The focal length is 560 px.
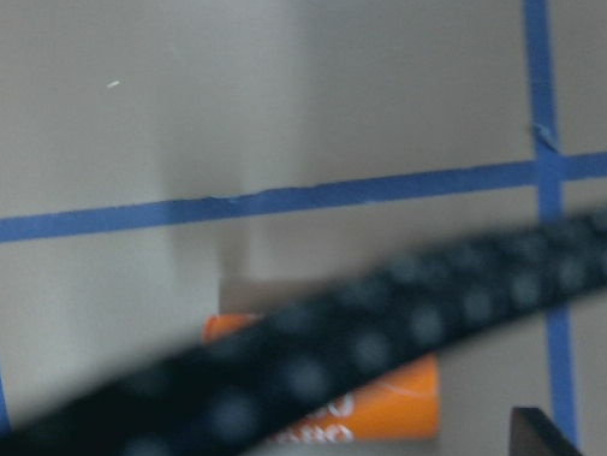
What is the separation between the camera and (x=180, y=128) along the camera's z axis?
0.209 meters

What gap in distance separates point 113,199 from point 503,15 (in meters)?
0.161

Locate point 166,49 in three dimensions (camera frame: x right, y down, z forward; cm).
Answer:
(-5.1, -6.7, 20.6)

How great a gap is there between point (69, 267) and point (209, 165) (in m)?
0.071

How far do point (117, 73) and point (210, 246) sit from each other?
0.243ft

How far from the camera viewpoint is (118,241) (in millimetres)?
219

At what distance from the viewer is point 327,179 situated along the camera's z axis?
212 mm

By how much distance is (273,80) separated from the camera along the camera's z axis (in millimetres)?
206

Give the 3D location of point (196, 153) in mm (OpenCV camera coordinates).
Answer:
(-41, -28, 210)

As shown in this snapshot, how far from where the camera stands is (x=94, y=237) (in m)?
0.219

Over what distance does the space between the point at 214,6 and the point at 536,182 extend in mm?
138

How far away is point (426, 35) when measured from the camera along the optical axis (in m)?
0.203

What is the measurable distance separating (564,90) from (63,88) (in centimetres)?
18.7

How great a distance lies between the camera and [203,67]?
0.206m

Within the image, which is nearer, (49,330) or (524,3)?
(524,3)

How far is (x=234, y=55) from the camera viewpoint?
0.206m

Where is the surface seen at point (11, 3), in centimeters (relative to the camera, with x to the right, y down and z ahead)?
(-11.2, -8.7, 21.0)

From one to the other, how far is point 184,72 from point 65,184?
0.209ft

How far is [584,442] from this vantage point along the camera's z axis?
22.2cm
